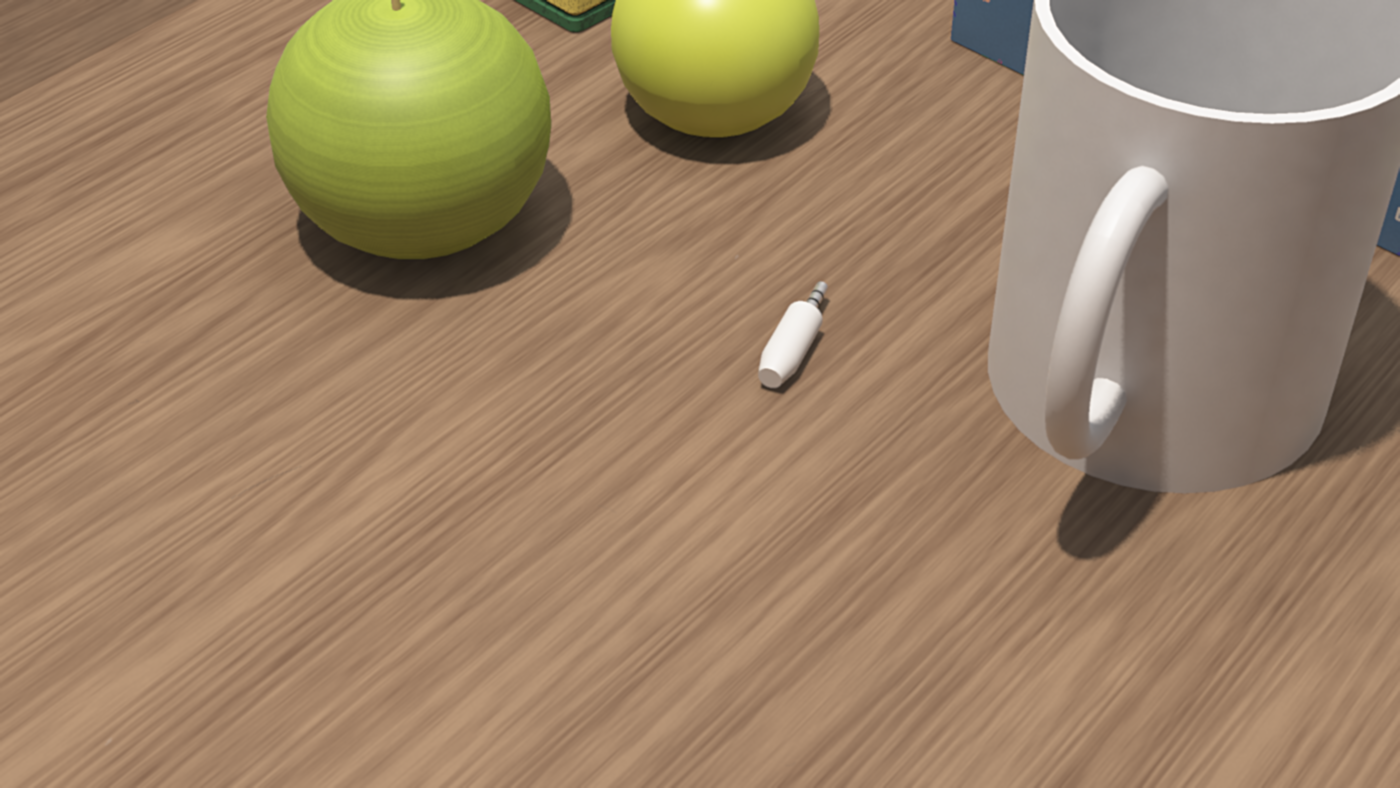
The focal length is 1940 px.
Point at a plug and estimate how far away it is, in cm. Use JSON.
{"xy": [792, 339], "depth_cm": 50.5}
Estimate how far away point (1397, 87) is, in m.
0.412
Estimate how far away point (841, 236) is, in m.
0.553
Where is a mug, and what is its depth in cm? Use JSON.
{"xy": [1211, 239], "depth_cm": 42.5}
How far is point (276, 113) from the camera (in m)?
0.513
